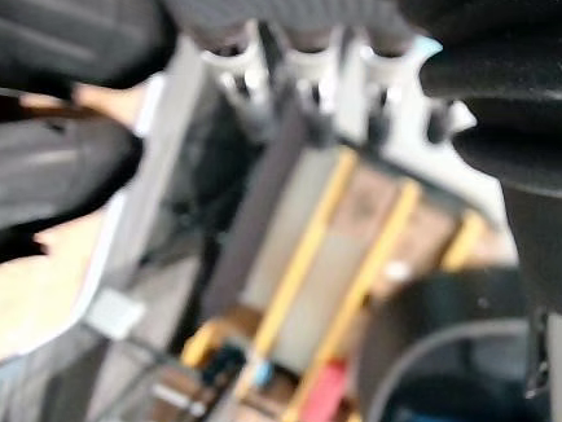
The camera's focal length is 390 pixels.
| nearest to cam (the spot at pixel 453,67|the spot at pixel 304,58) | The spot at pixel 453,67 |
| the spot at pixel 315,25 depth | 105 millimeters |
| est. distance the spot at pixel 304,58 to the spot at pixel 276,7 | 47 millimeters |
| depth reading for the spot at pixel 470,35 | 60 millimeters |
